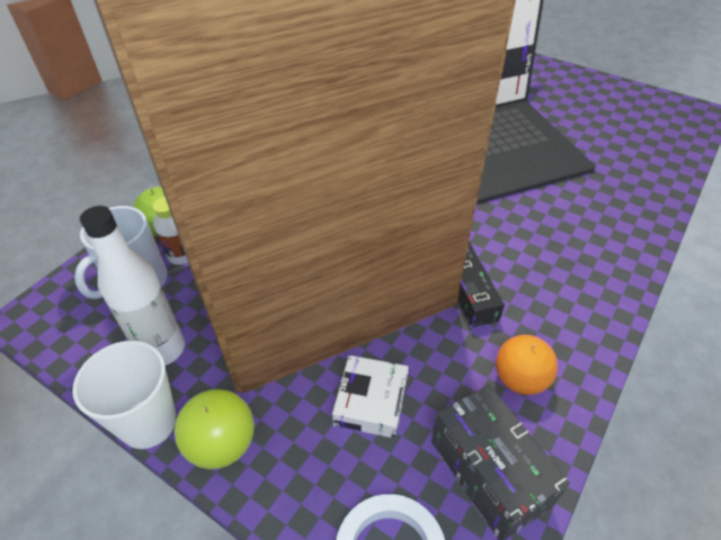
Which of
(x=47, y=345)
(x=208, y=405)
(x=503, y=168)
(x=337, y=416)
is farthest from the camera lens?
(x=503, y=168)

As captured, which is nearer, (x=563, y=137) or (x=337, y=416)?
(x=337, y=416)

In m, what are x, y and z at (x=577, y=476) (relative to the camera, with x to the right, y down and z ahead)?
(0.235, 0.224, 0.600)

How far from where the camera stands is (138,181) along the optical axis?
2.124 meters

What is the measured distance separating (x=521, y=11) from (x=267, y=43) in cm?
71.7

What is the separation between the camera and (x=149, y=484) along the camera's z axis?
1.354 m

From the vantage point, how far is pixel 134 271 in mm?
588

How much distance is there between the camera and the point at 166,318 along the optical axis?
655 millimetres

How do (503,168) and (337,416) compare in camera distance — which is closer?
(337,416)

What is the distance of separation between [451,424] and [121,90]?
2.533 metres

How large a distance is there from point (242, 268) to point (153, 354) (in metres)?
0.164

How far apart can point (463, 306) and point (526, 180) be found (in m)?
0.294

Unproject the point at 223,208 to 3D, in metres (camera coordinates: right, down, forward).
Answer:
(-0.115, -0.051, 0.464)

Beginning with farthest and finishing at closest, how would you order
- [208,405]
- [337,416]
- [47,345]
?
1. [47,345]
2. [337,416]
3. [208,405]

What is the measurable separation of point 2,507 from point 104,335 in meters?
0.922

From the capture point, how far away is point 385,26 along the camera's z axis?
41.4 cm

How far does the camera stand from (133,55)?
0.349 metres

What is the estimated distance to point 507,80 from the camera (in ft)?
3.361

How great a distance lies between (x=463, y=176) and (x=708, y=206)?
1.838 metres

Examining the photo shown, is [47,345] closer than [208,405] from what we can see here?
No

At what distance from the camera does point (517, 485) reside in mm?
523

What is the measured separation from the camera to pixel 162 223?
0.757 metres

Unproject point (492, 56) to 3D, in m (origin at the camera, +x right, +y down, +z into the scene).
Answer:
(0.115, -0.186, 0.481)
